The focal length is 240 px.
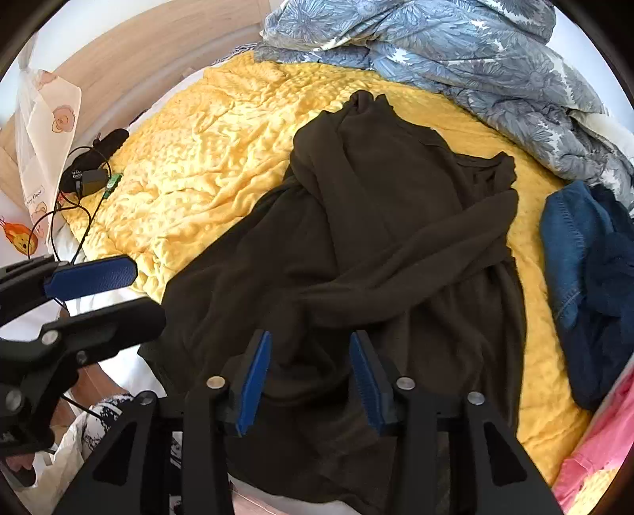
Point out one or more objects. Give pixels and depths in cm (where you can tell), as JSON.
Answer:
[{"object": "blue-grey floral duvet", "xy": [455, 51]}, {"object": "yellow blanket", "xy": [206, 158], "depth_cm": 31.4}, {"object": "wooden headboard", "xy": [150, 43]}]

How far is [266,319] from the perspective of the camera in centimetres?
19.6

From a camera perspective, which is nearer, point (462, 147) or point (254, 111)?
point (462, 147)

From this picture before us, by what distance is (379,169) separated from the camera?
0.828 ft

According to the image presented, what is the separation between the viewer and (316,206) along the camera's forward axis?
0.761 feet

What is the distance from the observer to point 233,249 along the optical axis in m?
0.226

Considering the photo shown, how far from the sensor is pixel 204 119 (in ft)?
1.255

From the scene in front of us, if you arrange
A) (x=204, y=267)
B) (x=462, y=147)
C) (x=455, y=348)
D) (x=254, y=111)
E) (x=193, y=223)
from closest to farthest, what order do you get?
(x=455, y=348) → (x=204, y=267) → (x=193, y=223) → (x=462, y=147) → (x=254, y=111)

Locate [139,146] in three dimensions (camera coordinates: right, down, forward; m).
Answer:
(-0.376, -0.280, 0.385)

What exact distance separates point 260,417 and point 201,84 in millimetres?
764

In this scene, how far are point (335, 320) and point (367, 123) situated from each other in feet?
0.898

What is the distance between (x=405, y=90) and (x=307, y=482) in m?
0.640

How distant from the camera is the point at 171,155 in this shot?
341mm

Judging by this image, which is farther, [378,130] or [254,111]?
[254,111]

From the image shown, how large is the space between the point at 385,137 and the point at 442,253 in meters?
0.185

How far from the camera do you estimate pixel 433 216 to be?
0.227m

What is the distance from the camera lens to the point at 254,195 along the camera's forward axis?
27.2 centimetres

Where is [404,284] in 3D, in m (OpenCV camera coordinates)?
(0.079, 0.009, 0.193)
